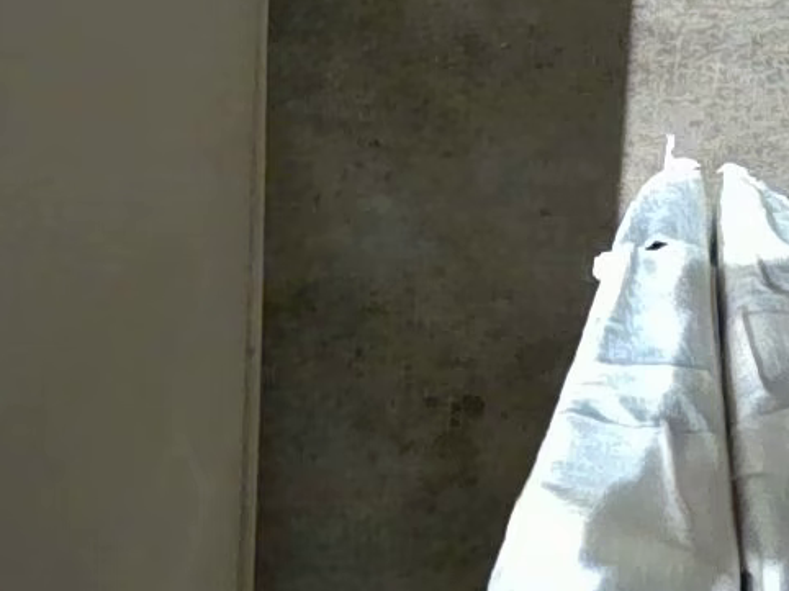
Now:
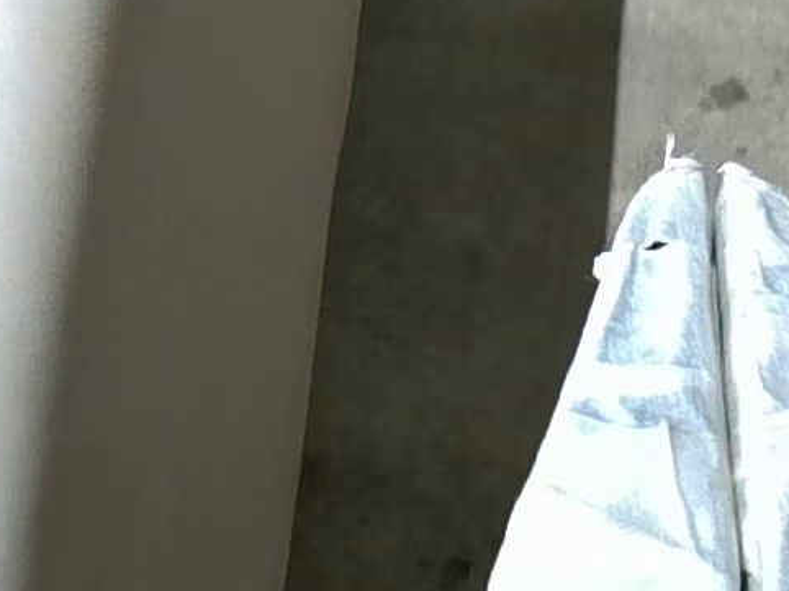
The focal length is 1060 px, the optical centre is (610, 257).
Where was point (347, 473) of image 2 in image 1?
[339, 304]
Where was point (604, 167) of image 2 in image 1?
out of view
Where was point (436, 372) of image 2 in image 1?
[432, 187]
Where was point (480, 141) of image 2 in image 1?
out of view
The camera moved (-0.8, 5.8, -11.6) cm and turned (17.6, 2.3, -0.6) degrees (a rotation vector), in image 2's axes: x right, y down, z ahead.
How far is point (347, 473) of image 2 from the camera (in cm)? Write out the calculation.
Match in image 1: (339, 304)
Lens distortion: small
Without the rotation = (339, 304) rotated by (-17.6, -2.3, 0.6) degrees = (272, 645)
Parallax in y = 645 - 473 = 172 px
Pixels from centre = 645 - 257 = 388 px
Depth = (focal length * move down - pixels from centre * move ahead) / parallax = (1060 * 5.8 - 388 * (-11.6)) / 172 = (6148 - (-4500.8)) / 172 = 10648.8 / 172 = 61.9 cm
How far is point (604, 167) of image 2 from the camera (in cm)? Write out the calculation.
Match in image 1: out of view, so can't triangulate
Estimated depth ~ 66.2 cm
